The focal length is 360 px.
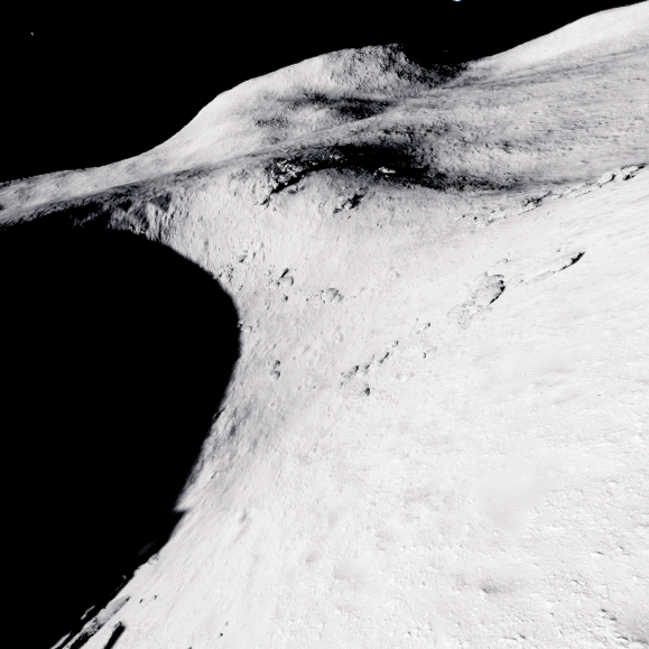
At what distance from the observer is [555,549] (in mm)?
4465

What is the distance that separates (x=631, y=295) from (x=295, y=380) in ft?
71.3

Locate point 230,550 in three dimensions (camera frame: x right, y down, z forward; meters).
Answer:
(-3.42, 8.21, 12.67)

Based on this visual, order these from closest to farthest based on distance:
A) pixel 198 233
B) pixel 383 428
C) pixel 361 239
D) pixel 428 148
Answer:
pixel 383 428 → pixel 361 239 → pixel 198 233 → pixel 428 148

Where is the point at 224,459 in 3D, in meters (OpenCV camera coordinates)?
(-6.29, 8.46, 22.12)

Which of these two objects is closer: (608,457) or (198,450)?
(608,457)

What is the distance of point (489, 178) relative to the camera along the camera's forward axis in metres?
49.3

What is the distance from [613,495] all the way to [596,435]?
139cm

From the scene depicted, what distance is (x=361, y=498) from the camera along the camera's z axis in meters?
9.82

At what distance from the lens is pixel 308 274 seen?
43926 mm

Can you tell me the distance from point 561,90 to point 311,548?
98.9m

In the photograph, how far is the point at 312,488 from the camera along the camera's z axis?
43.5 feet

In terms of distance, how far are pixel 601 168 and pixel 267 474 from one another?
44066mm

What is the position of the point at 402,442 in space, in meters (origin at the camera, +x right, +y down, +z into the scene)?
(2.46, 3.72, 11.28)

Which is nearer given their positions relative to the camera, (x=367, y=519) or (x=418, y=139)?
(x=367, y=519)

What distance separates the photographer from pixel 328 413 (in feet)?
65.0

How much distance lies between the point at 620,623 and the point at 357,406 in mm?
14871

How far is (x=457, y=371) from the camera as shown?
1293 centimetres

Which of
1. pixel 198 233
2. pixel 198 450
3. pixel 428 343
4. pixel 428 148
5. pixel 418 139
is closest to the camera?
pixel 428 343

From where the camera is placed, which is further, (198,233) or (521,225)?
(198,233)

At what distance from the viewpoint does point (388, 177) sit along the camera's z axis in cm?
5476

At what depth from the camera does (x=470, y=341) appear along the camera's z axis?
14446 mm

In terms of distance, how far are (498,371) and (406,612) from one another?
23.4ft
